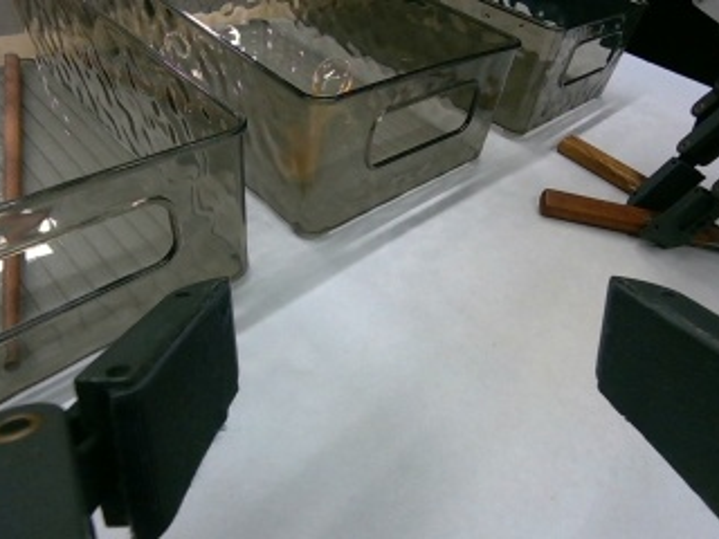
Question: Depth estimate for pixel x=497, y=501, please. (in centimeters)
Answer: 16.6 cm

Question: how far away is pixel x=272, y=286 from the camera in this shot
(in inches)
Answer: 8.8 in

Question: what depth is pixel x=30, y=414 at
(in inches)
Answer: 2.5 in

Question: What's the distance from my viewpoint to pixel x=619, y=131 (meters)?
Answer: 0.381 m

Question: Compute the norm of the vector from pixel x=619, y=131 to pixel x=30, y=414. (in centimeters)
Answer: 42.5 cm

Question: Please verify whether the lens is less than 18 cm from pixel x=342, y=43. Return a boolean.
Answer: false

